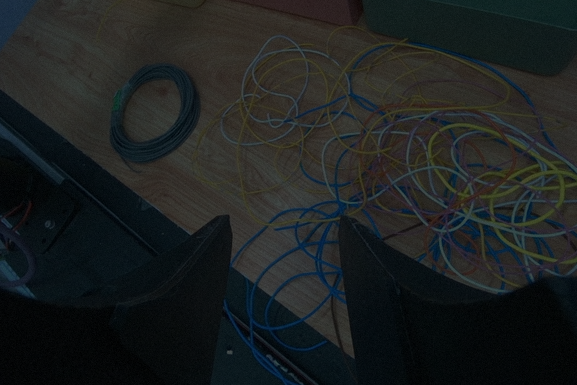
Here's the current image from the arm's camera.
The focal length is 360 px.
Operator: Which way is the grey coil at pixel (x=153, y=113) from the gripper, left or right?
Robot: left
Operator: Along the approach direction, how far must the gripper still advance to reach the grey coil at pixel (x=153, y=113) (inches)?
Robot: 9.8 in
